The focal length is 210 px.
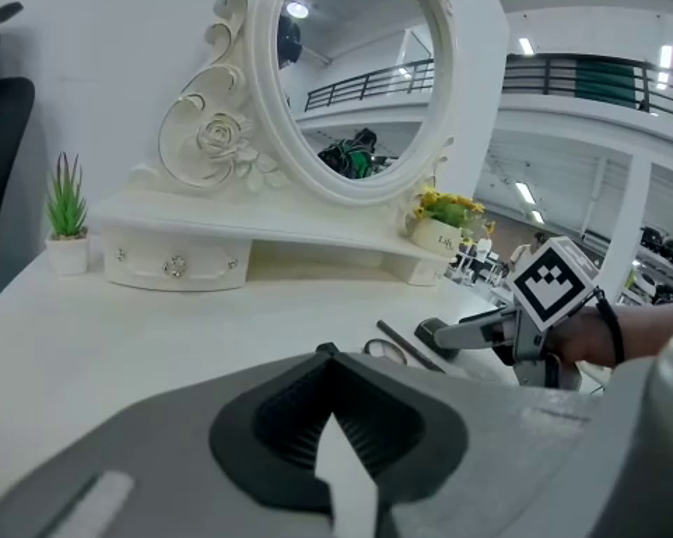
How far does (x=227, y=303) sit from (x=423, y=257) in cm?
39.7

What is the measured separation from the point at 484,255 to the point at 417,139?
445.4cm

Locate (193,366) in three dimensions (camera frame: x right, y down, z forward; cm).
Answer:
(-11.6, 8.3, 14.7)

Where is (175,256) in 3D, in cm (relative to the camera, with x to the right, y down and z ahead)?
(-17.3, -1.1, 19.3)

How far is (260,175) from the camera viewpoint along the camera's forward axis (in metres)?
0.311

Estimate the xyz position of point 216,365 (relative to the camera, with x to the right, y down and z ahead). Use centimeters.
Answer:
(-10.1, 8.4, 15.8)

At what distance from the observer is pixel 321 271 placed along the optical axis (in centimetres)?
41.0

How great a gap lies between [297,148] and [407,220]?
357mm

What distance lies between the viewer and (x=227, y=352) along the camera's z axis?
6.88 inches

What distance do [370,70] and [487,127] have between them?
4615mm

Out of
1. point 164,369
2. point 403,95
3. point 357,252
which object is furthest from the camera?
point 403,95

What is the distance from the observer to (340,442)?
0.452 ft

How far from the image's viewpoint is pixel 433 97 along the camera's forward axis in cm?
45.0

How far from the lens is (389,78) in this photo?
322.6 cm

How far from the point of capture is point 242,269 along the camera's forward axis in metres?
0.257

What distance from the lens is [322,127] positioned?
4275mm

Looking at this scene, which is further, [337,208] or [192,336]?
[337,208]

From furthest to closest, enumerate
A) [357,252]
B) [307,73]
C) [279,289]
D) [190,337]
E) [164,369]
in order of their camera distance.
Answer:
1. [307,73]
2. [357,252]
3. [279,289]
4. [190,337]
5. [164,369]

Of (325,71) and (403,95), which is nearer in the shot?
(403,95)

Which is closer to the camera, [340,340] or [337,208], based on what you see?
[340,340]

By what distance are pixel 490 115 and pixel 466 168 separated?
0.984 ft

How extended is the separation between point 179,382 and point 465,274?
480.5cm

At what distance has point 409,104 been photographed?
288.9 centimetres
